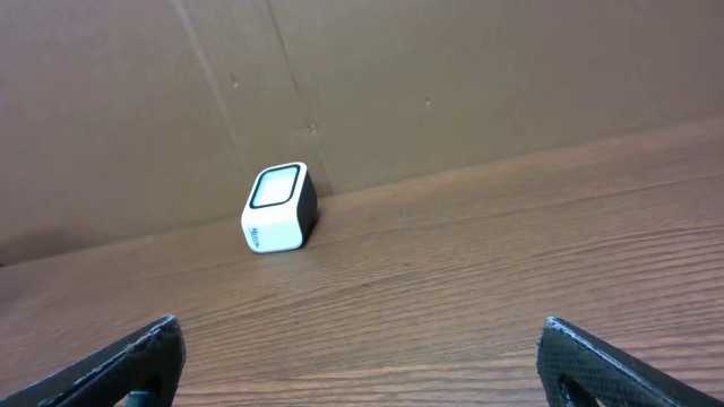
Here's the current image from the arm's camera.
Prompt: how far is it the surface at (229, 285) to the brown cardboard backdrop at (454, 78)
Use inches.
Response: 17.4

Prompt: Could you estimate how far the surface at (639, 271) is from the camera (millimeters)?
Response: 317

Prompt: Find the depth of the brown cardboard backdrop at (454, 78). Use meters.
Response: 0.557

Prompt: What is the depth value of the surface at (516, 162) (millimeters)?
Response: 573

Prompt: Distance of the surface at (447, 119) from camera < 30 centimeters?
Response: no

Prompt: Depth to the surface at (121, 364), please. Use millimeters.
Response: 72

